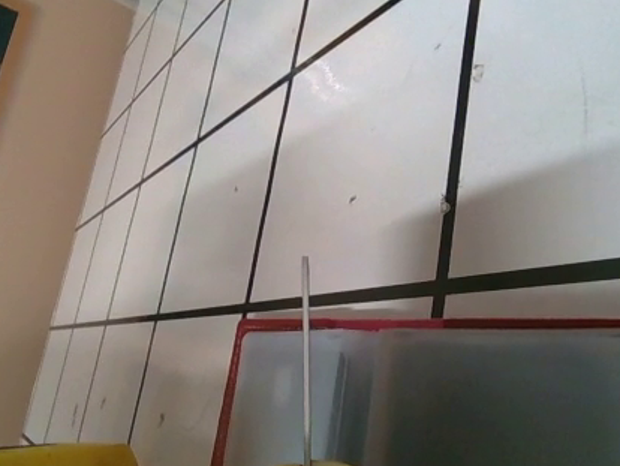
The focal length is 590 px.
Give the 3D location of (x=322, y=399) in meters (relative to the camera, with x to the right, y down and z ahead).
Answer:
(0.003, 0.041, 0.145)

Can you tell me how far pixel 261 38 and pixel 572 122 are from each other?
202 mm

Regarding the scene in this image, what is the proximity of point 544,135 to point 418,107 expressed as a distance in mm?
48

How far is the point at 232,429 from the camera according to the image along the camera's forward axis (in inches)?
7.18

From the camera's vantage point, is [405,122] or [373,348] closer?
[373,348]

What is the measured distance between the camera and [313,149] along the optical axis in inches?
8.46

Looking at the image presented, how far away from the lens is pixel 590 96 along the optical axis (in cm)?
12.3

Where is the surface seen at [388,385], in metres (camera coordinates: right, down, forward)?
(0.017, 0.034, 0.129)

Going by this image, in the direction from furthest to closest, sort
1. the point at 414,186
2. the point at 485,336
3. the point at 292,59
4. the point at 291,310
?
1. the point at 292,59
2. the point at 291,310
3. the point at 414,186
4. the point at 485,336

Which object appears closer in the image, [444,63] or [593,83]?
[593,83]

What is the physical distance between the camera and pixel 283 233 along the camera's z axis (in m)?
0.216

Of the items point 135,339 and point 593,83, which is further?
point 135,339

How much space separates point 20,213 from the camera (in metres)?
0.616

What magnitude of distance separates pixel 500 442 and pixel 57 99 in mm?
665

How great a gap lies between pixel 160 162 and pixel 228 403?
0.223m

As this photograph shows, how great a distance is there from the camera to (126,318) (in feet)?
1.155

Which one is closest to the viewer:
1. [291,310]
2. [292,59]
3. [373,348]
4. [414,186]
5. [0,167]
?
[373,348]

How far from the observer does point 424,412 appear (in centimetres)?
11.9

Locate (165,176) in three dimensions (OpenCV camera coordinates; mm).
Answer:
(-89, -35, 368)

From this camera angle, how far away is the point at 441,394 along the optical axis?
0.386ft

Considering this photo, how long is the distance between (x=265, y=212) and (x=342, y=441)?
114 mm

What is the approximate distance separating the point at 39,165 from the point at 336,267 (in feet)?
1.809

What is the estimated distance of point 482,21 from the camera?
15.9cm
